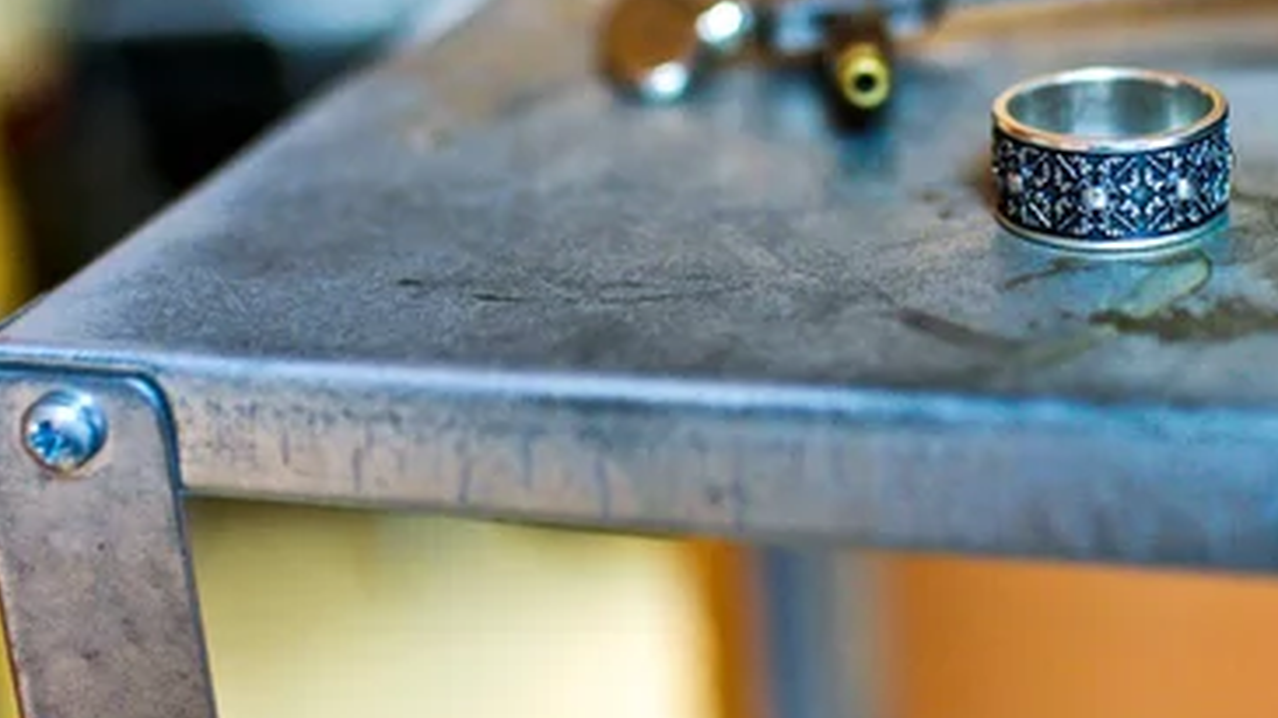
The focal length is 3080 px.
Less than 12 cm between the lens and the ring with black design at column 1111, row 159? Nope
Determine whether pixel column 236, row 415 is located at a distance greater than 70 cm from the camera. Nope
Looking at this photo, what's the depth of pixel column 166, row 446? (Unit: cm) 27.4
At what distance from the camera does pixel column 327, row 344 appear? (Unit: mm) 275
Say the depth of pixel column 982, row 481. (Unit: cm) 25.8
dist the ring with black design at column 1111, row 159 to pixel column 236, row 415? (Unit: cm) 8.2
